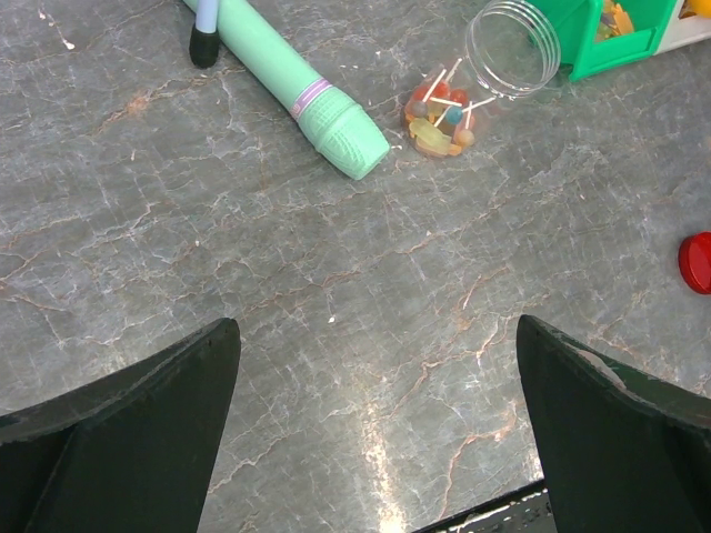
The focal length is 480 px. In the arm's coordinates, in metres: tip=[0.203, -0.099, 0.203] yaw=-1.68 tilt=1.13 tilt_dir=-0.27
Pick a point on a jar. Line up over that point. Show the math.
Jar: pixel (503, 63)
Going straight down, the gripper lands at: (284, 353)
Error right in the picture ≈ 0.113 m
Error up in the picture ≈ 0.175 m
Picture right, in the arm's axes = (cos(yaw), sin(yaw)) = (cos(-1.68), sin(-1.68)) = (-0.109, -0.994)
Picture up, in the arm's axes = (-sin(yaw), cos(yaw)) = (0.994, -0.109)
Move = error right × picture right + error up × picture up = 0.113 × (-0.109, -0.994) + 0.175 × (0.994, -0.109) = (0.162, -0.131) m
Goal = tip + move = (0.203, -0.099) + (0.162, -0.131) = (0.365, -0.230) m
Distance to move = √(0.162² + (-0.131)²) = 0.208 m
Lined up to begin with (within 0.02 m)? 0.208 ≥ 0.02, so no
